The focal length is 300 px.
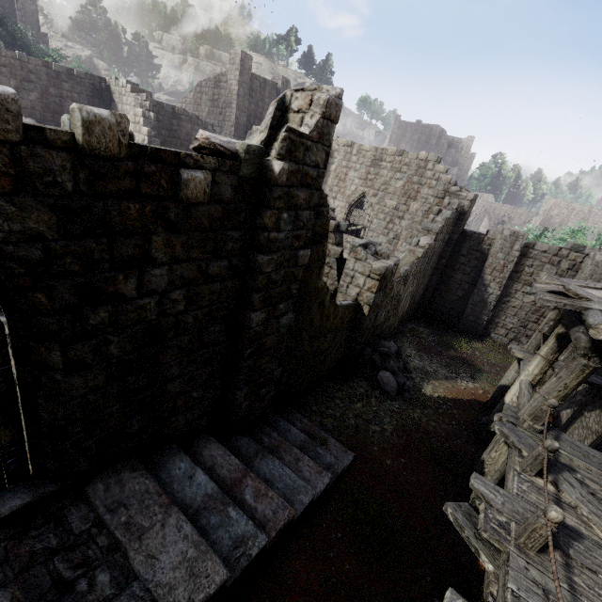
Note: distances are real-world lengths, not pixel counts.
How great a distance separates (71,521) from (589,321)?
906 cm

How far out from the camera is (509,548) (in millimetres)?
4102

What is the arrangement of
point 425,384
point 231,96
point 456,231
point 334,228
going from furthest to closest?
point 231,96
point 456,231
point 425,384
point 334,228

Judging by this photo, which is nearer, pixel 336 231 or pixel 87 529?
pixel 87 529

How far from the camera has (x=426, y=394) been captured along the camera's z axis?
11.3 metres

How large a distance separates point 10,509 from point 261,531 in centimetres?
328

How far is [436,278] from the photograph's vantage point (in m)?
18.0

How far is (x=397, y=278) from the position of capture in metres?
12.9

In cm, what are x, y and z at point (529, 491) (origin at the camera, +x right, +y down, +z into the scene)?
(379, 316, 500)

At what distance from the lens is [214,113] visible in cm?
2675

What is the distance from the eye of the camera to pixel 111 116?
2.78 meters

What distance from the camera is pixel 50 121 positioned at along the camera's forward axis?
16906 mm

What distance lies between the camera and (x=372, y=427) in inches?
357

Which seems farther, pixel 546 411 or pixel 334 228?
pixel 334 228

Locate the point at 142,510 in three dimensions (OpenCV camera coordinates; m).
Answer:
(-2.25, 2.97, 4.27)

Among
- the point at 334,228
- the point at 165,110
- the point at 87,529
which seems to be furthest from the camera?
the point at 165,110

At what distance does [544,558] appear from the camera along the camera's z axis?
4.05m

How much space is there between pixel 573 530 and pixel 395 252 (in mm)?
16048

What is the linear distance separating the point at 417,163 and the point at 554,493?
16.8m

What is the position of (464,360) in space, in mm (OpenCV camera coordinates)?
(8002, 2929, 14758)

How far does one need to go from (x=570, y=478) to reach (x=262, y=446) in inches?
230

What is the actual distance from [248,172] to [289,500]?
568 cm

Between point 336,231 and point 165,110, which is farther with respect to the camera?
point 165,110
